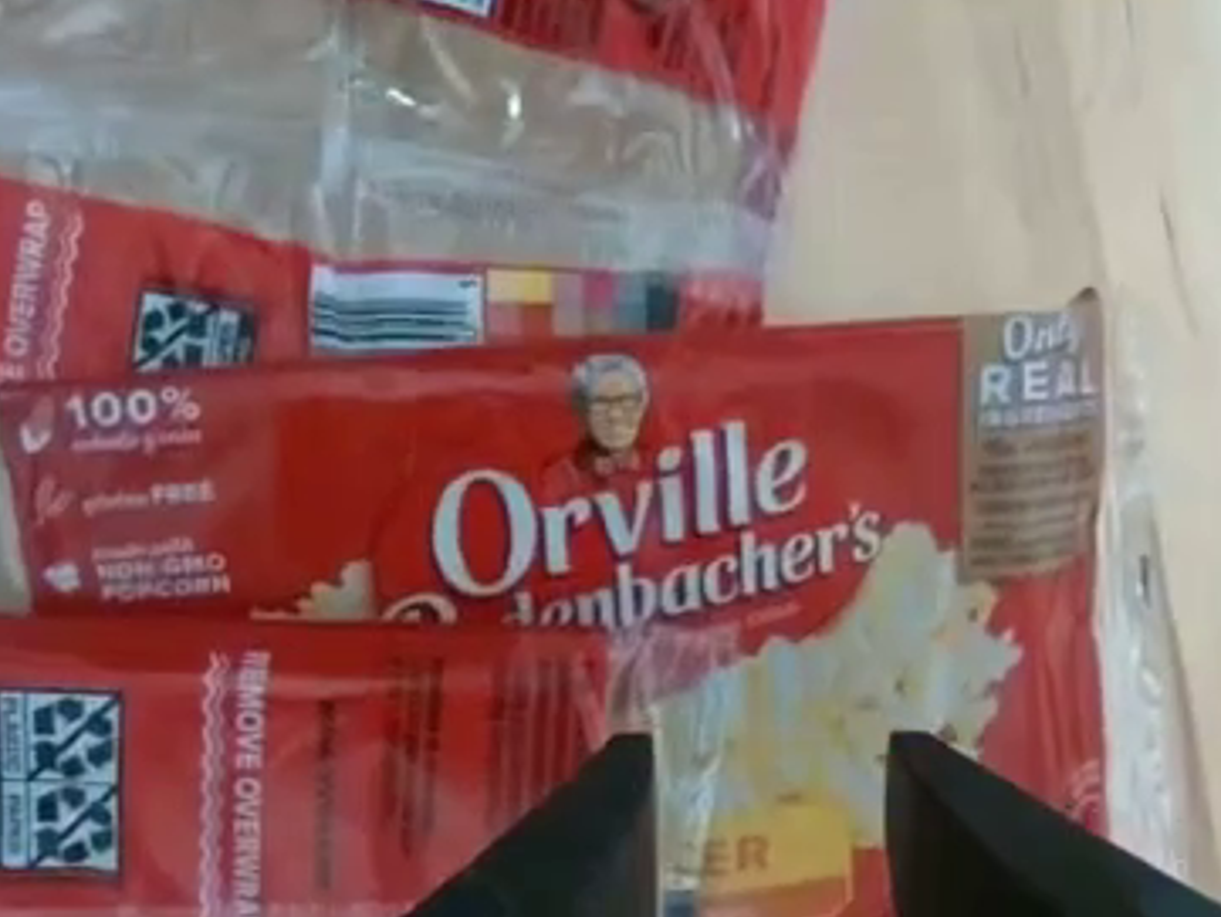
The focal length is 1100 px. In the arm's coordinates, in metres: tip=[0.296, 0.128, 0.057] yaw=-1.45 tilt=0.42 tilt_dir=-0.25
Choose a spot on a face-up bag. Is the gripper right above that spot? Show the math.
Face-up bag: pixel (590, 614)
Going straight down, the gripper lands at: (711, 724)
Gap right in the image ≈ -0.017 m
Gap up in the image ≈ 0.016 m
Image right, in the arm's axes = (cos(yaw), sin(yaw)) = (cos(-1.45), sin(-1.45)) = (0.121, -0.993)
Image up, in the arm's axes = (-sin(yaw), cos(yaw)) = (0.993, 0.121)
Move = gap right × image right + gap up × image up = -0.017 × (0.121, -0.993) + 0.016 × (0.993, 0.121) = (0.014, 0.019) m
New position = tip + move = (0.296, 0.128) + (0.014, 0.019) = (0.310, 0.147) m
Distance to move = √(0.014² + 0.019²) = 0.024 m
Lined up (within 0.02 m)? 0.024 ≥ 0.02, so no
